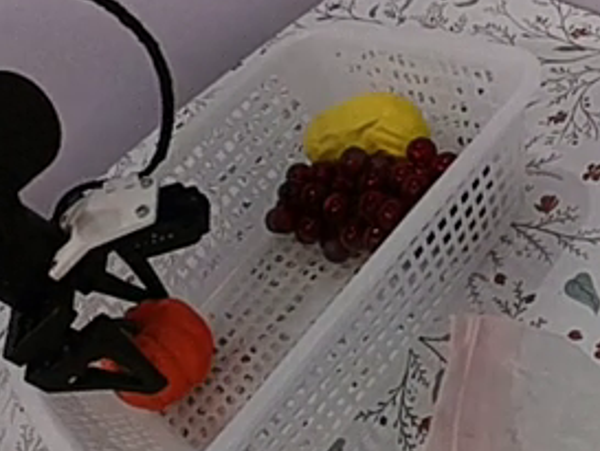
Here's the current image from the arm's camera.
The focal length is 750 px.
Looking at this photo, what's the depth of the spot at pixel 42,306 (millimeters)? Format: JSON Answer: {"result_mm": 421}
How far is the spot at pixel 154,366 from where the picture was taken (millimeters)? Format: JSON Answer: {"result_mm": 479}
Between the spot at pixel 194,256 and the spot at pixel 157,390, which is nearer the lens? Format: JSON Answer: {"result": "spot at pixel 157,390"}
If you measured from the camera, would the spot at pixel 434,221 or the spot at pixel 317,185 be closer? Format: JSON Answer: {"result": "spot at pixel 434,221"}
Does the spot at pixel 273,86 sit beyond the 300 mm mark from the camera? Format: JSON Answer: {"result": true}
